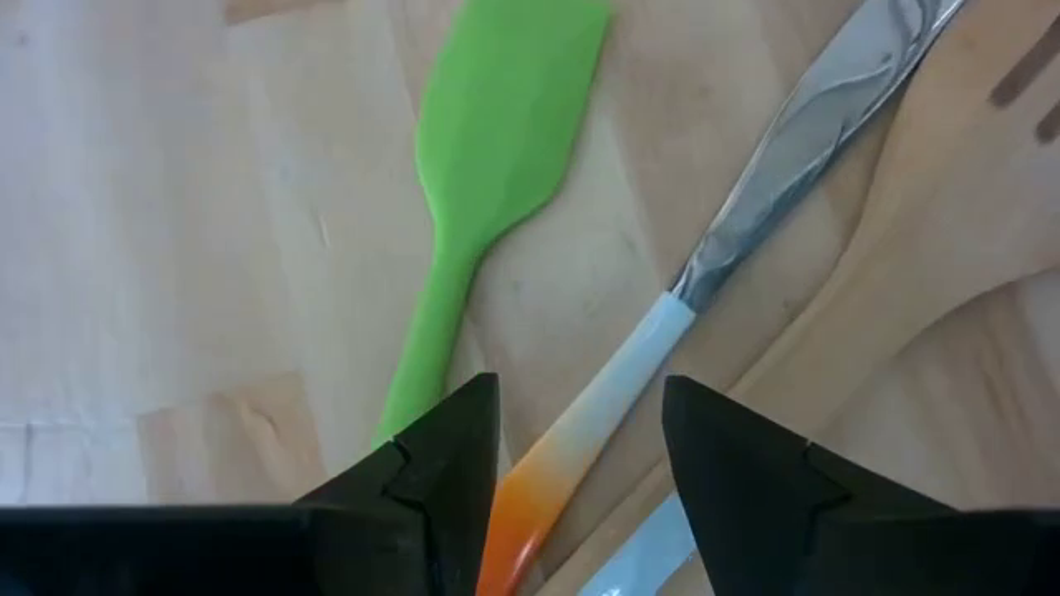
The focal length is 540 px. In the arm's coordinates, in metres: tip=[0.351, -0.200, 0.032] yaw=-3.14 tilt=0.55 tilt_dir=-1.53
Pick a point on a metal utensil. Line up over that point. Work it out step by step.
Metal utensil: at (653, 338)
Spot straight below the gripper: (578, 398)
Error right in the image ~ 0.018 m
Error up in the image ~ 0.014 m
Image right, in the arm's axes = (cos(yaw), sin(yaw)) = (cos(-3.14), sin(-3.14)) = (-1.000, -0.002)
Image up, in the arm's axes = (-sin(yaw), cos(yaw)) = (0.002, -1.000)
Move = error right * image right + error up * image up = 0.018 * (-1.000, -0.002) + 0.014 * (0.002, -1.000) = (-0.018, -0.014) m
Goal = tip + move = (0.351, -0.200) + (-0.018, -0.014) = (0.333, -0.214) m
Length of the move = sqrt((-0.018)**2 + (-0.014)**2) = 0.023 m
Lined up before the move (within 0.02 m)? 0.023 >= 0.02, so no
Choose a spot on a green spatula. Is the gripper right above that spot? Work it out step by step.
Green spatula: at (481, 182)
Spot straight below the gripper: (578, 398)
Error right in the image ~ -0.023 m
Error up in the image ~ 0.052 m
Image right, in the arm's axes = (cos(yaw), sin(yaw)) = (cos(-3.14), sin(-3.14)) = (-1.000, -0.002)
Image up, in the arm's axes = (-sin(yaw), cos(yaw)) = (0.002, -1.000)
Move = error right * image right + error up * image up = -0.023 * (-1.000, -0.002) + 0.052 * (0.002, -1.000) = (0.023, -0.052) m
Goal = tip + move = (0.351, -0.200) + (0.023, -0.052) = (0.374, -0.252) m
Length of the move = sqrt(0.023**2 + (-0.052)**2) = 0.057 m
Lined up (within 0.02 m)? 0.057 >= 0.02, so no
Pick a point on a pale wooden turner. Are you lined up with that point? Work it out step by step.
Pale wooden turner: at (928, 298)
Spot straight below the gripper: (578, 398)
Error right in the image ~ 0.084 m
Error up in the image ~ 0.023 m
Image right, in the arm's axes = (cos(yaw), sin(yaw)) = (cos(-3.14), sin(-3.14)) = (-1.000, -0.002)
Image up, in the arm's axes = (-sin(yaw), cos(yaw)) = (0.002, -1.000)
Move = error right * image right + error up * image up = 0.084 * (-1.000, -0.002) + 0.023 * (0.002, -1.000) = (-0.084, -0.023) m
Goal = tip + move = (0.351, -0.200) + (-0.084, -0.023) = (0.267, -0.223) m
Length of the move = sqrt((-0.084)**2 + (-0.023)**2) = 0.087 m
Lined up (within 0.02 m)? 0.087 >= 0.02, so no
